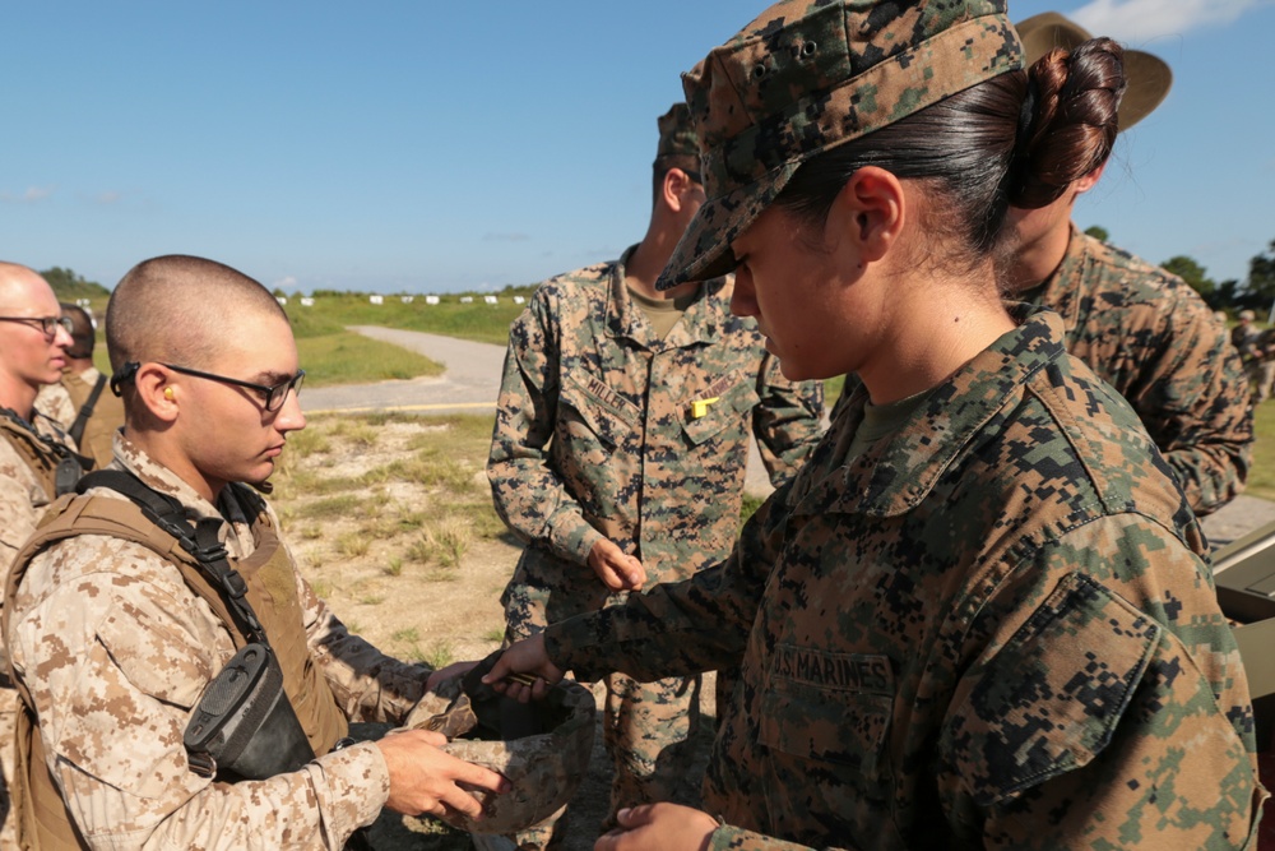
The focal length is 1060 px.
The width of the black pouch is 14 centimetres.
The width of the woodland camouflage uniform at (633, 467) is 47 centimetres.
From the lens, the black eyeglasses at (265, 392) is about 120 centimetres away.
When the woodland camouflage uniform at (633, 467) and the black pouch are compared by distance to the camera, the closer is the black pouch.
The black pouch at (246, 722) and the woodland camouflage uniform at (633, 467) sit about 75 centimetres from each other.
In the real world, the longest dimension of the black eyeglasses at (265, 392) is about 16 centimetres.
